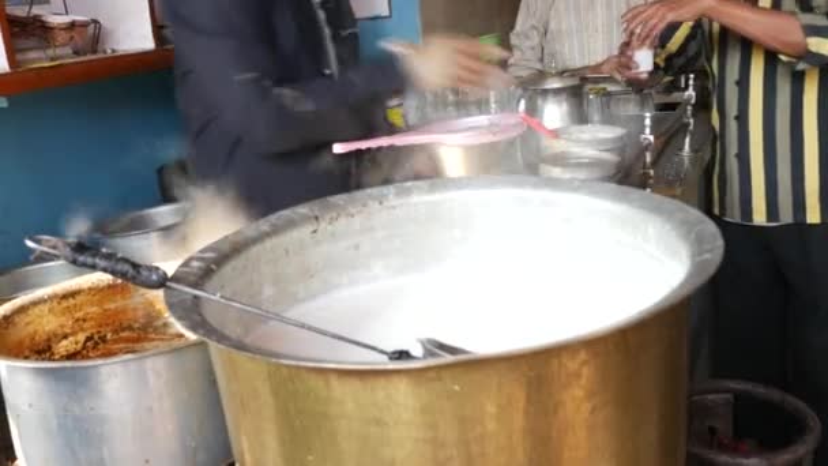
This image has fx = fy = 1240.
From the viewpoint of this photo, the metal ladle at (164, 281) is 108.0 cm away.
